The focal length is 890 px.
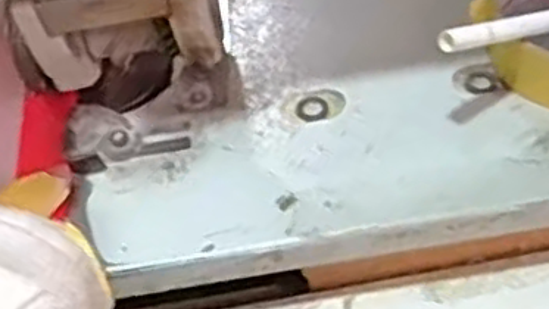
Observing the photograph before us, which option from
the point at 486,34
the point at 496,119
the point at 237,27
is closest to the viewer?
the point at 486,34

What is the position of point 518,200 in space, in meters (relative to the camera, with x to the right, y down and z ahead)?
(0.096, 0.018, 0.343)

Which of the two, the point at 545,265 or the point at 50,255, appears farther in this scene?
the point at 545,265

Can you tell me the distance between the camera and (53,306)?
0.891 feet

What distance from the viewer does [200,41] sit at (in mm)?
365

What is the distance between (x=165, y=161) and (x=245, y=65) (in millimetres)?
61

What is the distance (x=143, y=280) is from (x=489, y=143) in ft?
0.495

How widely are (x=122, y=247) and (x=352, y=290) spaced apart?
4.02 inches

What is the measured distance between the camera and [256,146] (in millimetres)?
381

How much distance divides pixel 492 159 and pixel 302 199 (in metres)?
0.079

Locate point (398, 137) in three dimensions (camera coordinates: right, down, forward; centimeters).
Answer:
(5.2, -0.7, 37.2)

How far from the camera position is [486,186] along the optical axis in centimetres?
35.0

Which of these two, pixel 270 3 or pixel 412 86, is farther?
pixel 270 3

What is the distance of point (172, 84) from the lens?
16.09 inches

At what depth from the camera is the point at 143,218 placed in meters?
0.364

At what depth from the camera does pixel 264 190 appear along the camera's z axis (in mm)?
364

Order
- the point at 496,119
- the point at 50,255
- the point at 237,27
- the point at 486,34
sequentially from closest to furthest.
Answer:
the point at 50,255, the point at 486,34, the point at 496,119, the point at 237,27

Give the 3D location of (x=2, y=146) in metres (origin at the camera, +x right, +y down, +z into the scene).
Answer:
(-0.119, -0.004, 0.396)

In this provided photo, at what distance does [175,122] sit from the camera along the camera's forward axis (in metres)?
0.394

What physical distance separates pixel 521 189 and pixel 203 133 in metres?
0.137

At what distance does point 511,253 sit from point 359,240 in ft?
0.272

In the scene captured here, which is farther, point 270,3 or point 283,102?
point 270,3

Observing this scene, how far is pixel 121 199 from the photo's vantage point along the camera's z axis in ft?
1.221
